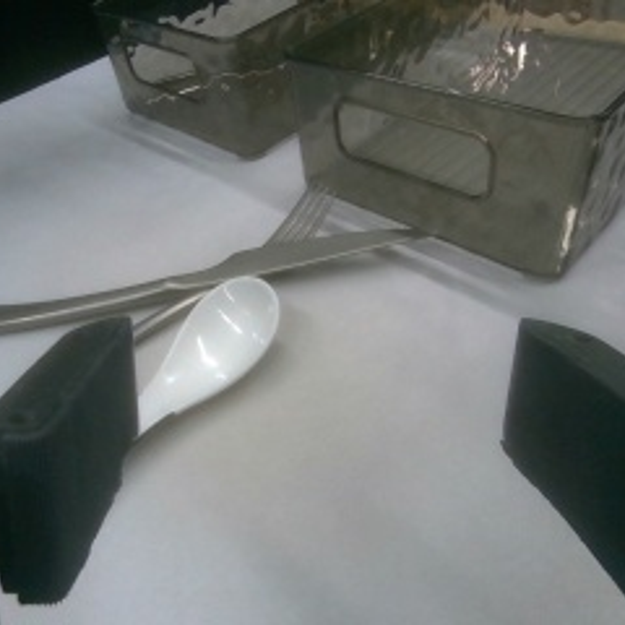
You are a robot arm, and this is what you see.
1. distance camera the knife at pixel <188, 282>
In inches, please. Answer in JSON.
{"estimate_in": 10.7}
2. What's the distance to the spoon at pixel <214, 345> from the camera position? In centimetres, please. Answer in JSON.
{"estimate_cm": 23.9}
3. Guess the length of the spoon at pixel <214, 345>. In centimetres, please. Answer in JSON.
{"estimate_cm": 6.7}
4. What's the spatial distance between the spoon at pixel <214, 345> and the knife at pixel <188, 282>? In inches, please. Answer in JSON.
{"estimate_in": 1.8}
